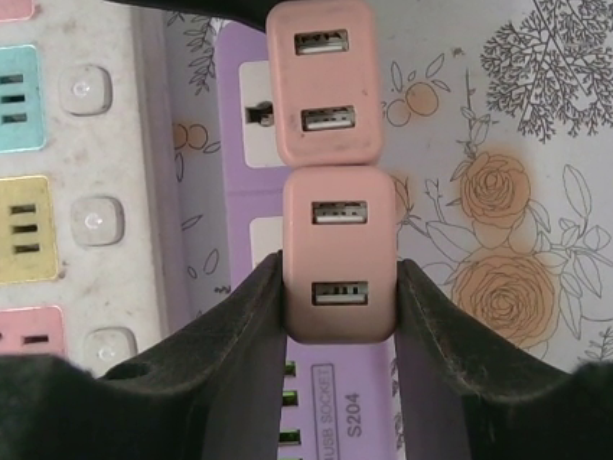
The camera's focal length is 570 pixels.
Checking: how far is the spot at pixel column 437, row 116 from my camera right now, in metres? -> 0.204 meters
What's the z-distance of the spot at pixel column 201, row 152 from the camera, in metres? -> 0.212 meters
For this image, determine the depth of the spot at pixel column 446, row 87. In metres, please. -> 0.203 meters
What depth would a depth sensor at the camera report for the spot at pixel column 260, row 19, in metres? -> 0.150 meters
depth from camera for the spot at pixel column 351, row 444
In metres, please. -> 0.183 meters
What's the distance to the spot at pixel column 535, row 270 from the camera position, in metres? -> 0.205 meters
